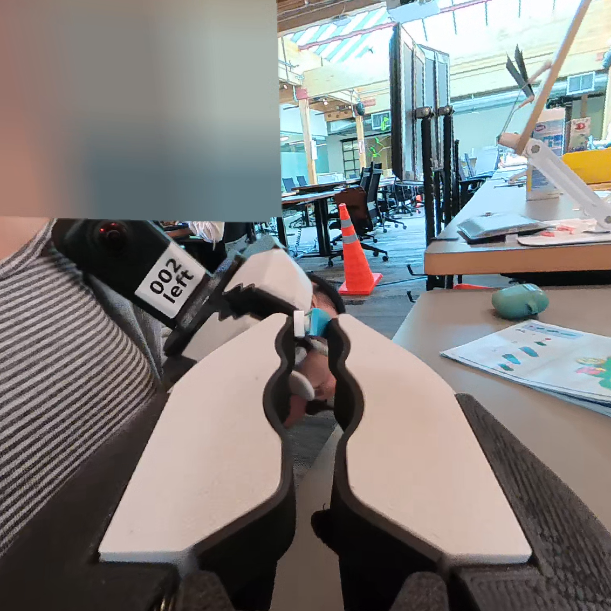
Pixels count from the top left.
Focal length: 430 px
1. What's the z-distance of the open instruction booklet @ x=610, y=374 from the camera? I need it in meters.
approx. 0.308 m
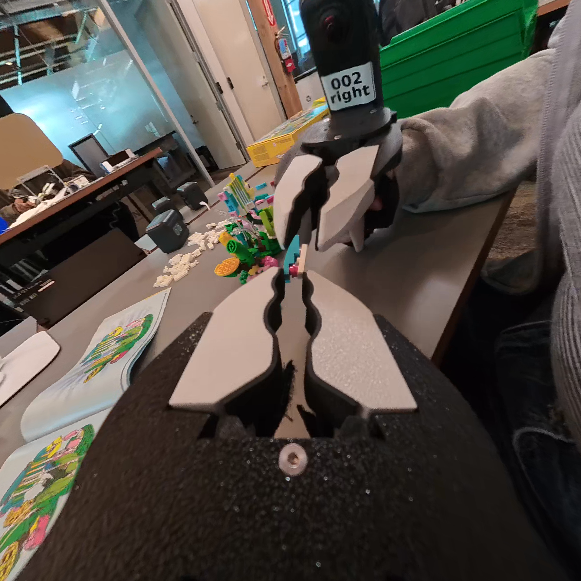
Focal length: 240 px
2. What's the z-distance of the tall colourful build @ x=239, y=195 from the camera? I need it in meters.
approx. 0.306 m
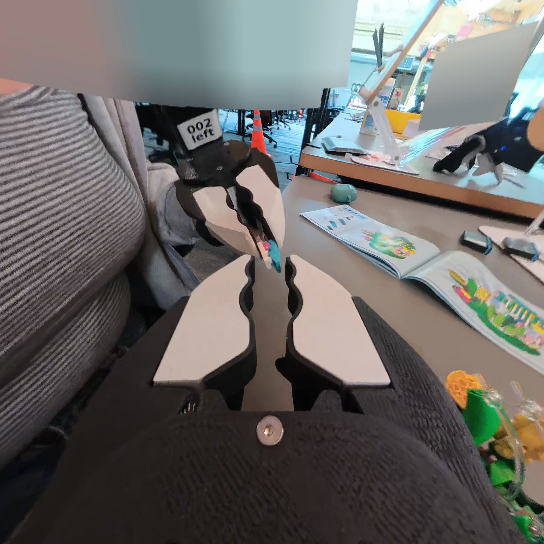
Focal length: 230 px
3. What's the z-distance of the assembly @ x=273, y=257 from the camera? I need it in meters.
approx. 0.150 m
